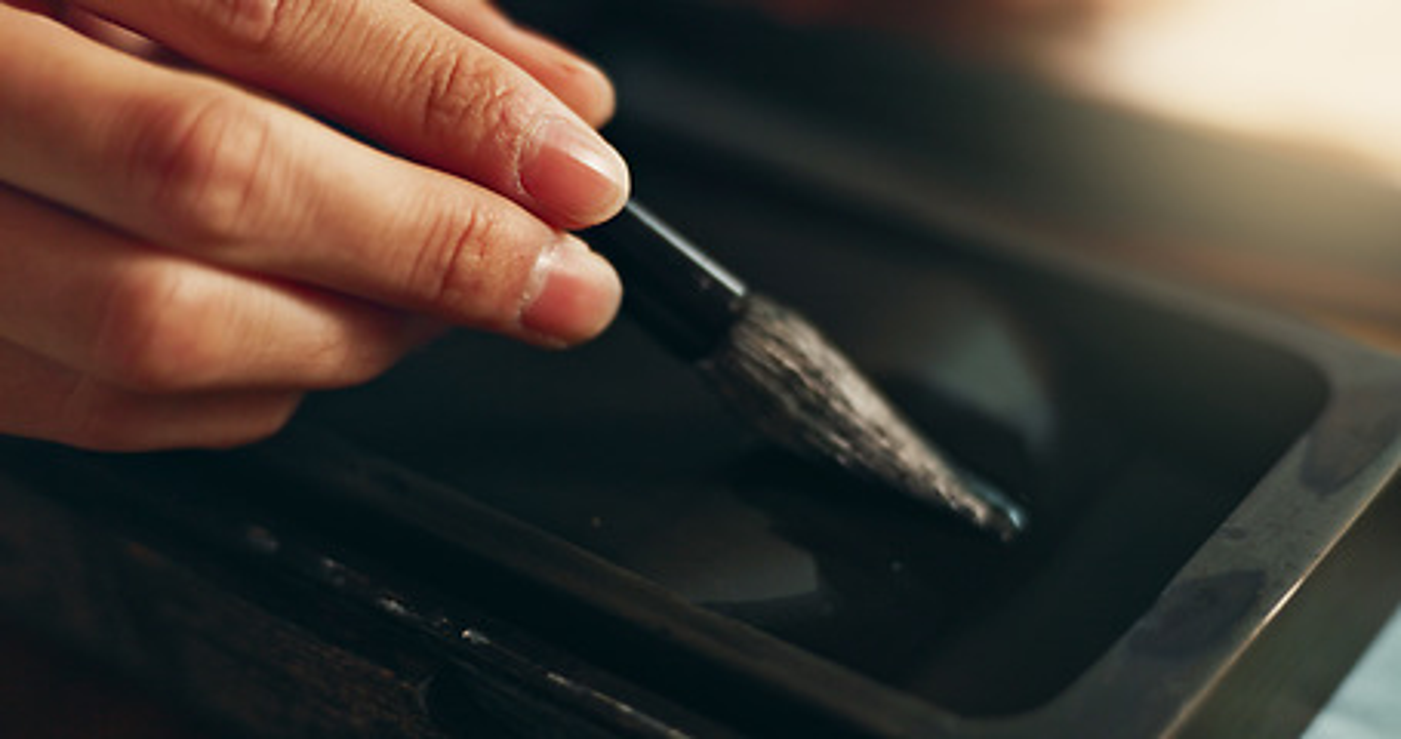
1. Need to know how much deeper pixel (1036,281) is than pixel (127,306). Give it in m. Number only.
0.053
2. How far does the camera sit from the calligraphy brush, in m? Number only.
0.264
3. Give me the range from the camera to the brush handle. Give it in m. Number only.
0.265
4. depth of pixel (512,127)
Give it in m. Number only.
0.249
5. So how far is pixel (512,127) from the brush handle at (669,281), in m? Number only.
0.029
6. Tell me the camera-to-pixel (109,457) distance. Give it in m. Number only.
0.258
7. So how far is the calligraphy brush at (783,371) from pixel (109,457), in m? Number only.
0.081
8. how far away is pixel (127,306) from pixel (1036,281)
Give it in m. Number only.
0.119
